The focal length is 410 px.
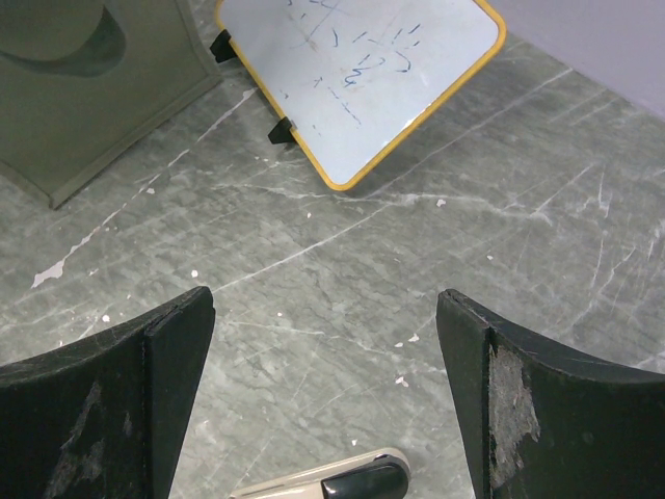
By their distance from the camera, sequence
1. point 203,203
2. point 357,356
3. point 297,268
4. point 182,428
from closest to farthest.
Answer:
point 182,428
point 357,356
point 297,268
point 203,203

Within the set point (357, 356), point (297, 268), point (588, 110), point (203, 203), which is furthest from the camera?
point (588, 110)

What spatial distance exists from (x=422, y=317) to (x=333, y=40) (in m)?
0.294

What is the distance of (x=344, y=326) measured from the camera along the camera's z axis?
39.4 cm

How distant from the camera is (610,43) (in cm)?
45.2

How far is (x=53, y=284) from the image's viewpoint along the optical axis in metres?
0.413

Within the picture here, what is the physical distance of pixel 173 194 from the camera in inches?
17.56

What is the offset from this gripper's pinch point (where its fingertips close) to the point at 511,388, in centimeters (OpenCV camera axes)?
(4.0, 1.4, -6.1)

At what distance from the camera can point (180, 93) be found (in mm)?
479

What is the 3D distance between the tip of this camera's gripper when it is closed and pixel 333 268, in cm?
26.5

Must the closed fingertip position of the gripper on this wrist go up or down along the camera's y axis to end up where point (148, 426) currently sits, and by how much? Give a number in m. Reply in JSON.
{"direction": "down", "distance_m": 0.026}

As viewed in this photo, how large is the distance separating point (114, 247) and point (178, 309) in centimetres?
36.4

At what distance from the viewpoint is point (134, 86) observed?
433mm

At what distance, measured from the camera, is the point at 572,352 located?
0.088 m

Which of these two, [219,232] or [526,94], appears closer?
[219,232]

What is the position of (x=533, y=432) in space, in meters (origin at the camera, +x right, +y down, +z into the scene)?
(0.038, 0.036, 0.079)

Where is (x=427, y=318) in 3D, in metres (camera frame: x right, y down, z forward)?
(0.084, 0.070, 0.396)

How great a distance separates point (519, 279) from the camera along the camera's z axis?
1.338ft

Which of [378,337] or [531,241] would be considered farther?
[531,241]

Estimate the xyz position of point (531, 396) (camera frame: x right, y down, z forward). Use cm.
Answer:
(3.8, 3.0, 8.0)

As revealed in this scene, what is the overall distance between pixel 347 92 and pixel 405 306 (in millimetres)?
221

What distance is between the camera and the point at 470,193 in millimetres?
441

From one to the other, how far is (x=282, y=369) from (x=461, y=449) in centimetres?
17.5

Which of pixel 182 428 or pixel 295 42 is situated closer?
pixel 182 428

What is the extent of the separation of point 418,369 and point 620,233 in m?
0.259

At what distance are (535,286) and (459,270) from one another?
76 millimetres

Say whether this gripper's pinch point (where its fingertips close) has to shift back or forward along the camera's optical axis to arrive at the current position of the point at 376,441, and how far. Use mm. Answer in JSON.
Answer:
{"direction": "forward", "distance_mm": 210}
